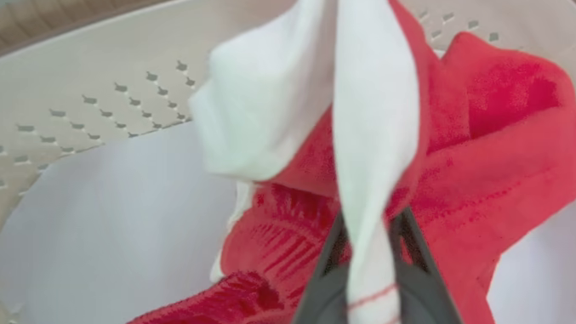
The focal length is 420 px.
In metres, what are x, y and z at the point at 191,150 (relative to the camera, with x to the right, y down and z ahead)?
(-0.050, -0.006, 0.236)

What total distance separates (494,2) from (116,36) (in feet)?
0.53

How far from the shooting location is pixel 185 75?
0.21 meters

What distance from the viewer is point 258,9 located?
0.18m

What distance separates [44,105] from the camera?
19.4 centimetres

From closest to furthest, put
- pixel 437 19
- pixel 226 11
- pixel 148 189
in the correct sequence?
1. pixel 226 11
2. pixel 437 19
3. pixel 148 189

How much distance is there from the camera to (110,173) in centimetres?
23.3

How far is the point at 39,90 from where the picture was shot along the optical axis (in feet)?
0.61

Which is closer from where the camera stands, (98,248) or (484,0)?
(484,0)

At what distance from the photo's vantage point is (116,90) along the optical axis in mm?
205

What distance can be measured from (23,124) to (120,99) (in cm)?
3.9

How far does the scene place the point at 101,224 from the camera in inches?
8.96

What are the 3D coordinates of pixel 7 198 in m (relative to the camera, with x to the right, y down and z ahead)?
(-0.127, 0.017, 0.212)

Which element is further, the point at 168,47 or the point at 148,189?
the point at 148,189

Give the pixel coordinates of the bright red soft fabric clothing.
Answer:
[503, 133]

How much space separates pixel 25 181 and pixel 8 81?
0.06 m

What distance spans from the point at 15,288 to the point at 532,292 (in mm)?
255

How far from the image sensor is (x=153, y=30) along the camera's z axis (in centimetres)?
17.8
